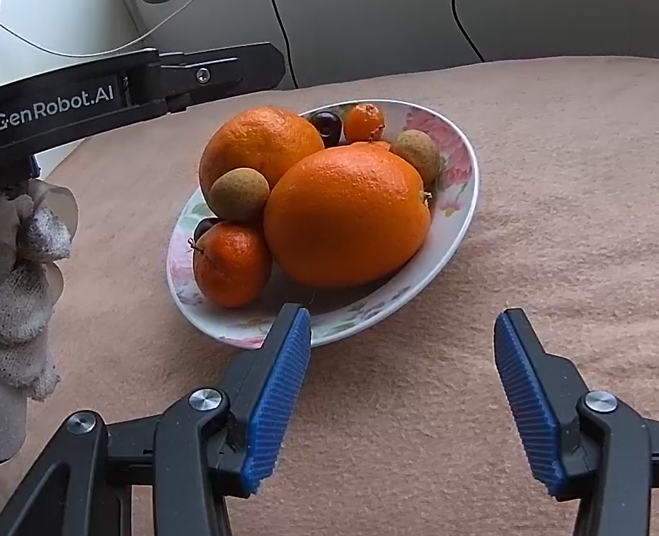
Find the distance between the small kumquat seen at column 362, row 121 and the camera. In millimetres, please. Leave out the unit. 245
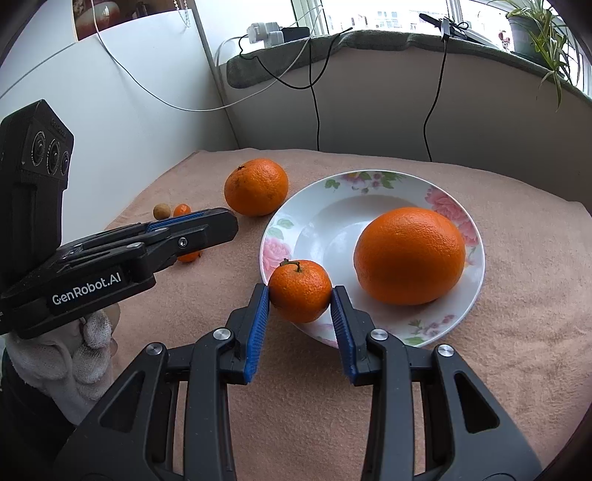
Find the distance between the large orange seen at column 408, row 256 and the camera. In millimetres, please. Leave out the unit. 114
